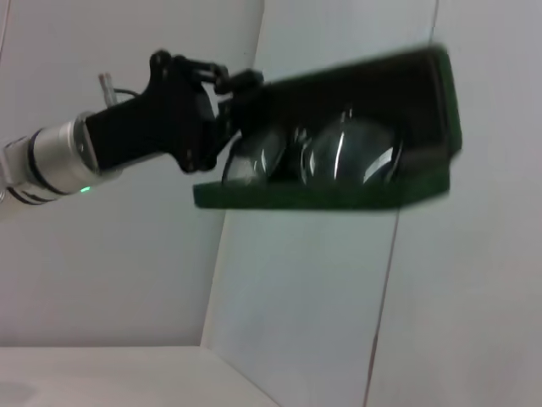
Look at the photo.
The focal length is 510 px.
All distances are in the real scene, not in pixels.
distance from the spot at (x=52, y=333) to the spot at (x=512, y=57)? Answer in a sentence. -> The distance from the spot at (x=52, y=333) to the spot at (x=512, y=57) is 724 mm.
Estimate depth: the spot at (x=98, y=103). Tell me briefly. -> The spot at (x=98, y=103) sits 785 mm from the camera.
Compare the depth of the spot at (x=52, y=333) and the spot at (x=522, y=160). Which is farther? Answer in a sentence. -> Depth comparison of the spot at (x=52, y=333) and the spot at (x=522, y=160): the farther is the spot at (x=52, y=333).
